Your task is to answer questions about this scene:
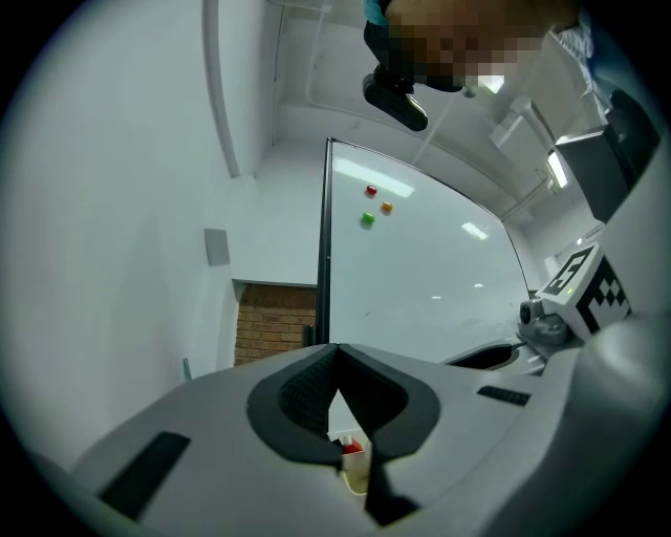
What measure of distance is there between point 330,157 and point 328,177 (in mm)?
99

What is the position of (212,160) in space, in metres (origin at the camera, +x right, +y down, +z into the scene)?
(-0.713, -0.621, 0.668)

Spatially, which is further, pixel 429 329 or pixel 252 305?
pixel 252 305

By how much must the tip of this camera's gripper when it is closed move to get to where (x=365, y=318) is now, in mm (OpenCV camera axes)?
(40, 29, 141)

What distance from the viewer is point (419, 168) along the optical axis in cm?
180.5

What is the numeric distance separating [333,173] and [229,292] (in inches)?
34.57

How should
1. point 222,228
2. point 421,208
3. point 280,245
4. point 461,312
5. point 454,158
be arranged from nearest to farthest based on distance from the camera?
1. point 461,312
2. point 421,208
3. point 222,228
4. point 280,245
5. point 454,158

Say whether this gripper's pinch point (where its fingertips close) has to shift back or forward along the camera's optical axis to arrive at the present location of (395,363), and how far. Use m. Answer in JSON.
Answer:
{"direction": "back", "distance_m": 0.042}

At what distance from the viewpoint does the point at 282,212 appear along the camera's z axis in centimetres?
113.0

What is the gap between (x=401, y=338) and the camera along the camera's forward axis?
25.4cm

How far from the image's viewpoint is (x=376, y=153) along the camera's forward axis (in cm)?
48.4

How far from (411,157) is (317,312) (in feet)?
7.528

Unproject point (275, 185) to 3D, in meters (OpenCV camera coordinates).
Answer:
(-0.522, -0.715, 1.216)

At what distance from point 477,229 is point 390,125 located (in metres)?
1.632

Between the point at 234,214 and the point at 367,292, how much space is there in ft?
3.270

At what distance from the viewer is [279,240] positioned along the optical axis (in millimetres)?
1045

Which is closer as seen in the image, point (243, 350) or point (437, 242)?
point (437, 242)

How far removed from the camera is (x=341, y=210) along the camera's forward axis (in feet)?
1.064

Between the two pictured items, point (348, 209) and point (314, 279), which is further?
point (314, 279)

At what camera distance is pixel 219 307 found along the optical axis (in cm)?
74.9

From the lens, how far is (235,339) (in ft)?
2.816

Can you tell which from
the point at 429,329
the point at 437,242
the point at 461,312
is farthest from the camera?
the point at 437,242

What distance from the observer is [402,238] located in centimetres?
34.4

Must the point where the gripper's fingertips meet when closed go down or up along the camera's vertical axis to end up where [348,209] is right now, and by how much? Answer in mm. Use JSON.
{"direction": "up", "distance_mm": 183}

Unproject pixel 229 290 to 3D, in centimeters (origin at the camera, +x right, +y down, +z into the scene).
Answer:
(-63.9, 12.9, 83.7)

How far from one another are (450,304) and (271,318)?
0.981 meters

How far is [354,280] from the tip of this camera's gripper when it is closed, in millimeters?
167
